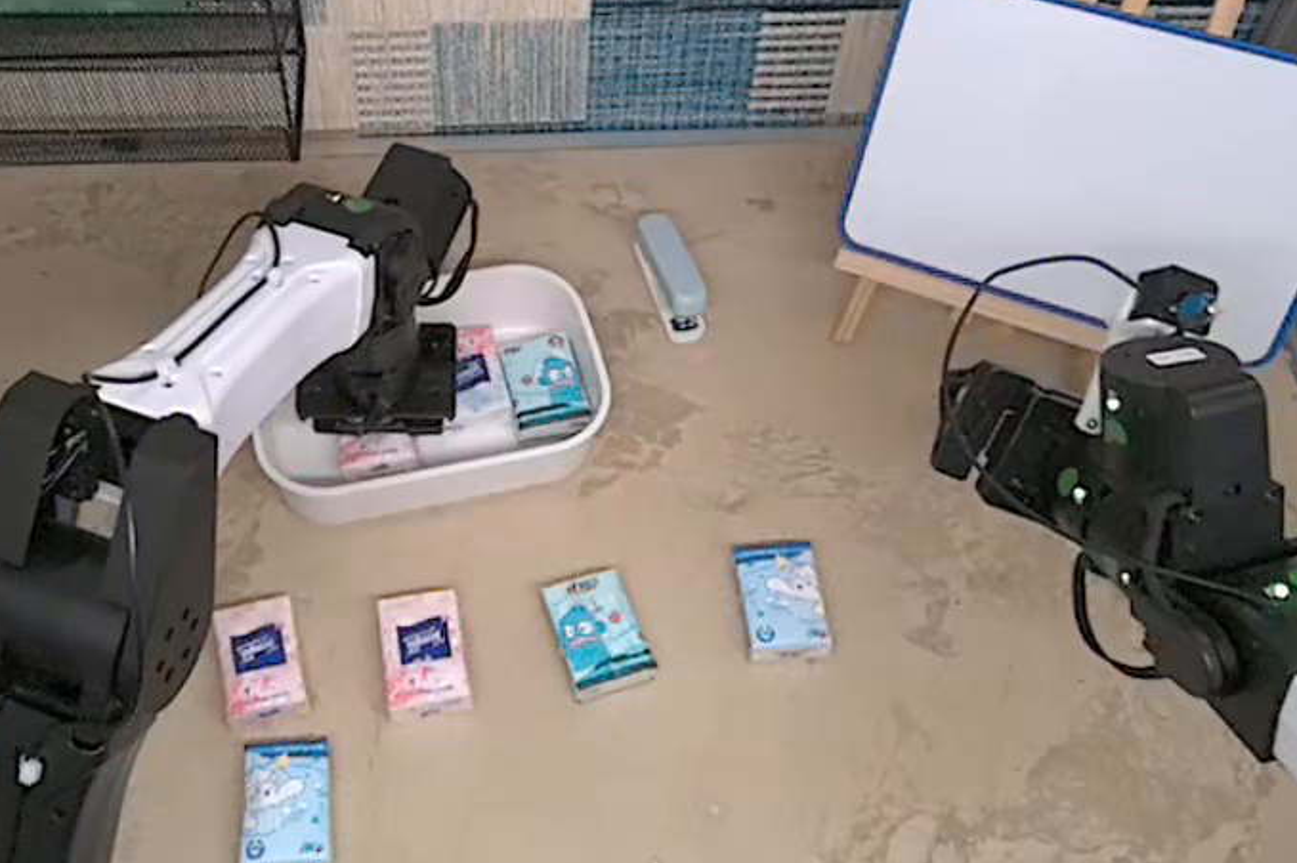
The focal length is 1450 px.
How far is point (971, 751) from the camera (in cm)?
89.5
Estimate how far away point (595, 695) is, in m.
0.92
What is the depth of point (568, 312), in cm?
103.9
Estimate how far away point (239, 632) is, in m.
0.92
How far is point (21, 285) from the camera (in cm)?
114.9
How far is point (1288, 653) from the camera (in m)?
0.56
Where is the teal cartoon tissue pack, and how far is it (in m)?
(600, 642), 0.916 m
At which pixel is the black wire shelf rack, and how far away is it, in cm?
(218, 83), 121.4 cm
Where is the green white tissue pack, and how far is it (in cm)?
(545, 375), 104.2 cm
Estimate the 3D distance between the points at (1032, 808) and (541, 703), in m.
0.30
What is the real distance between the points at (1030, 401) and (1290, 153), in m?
0.30
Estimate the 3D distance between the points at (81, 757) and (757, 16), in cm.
81.1
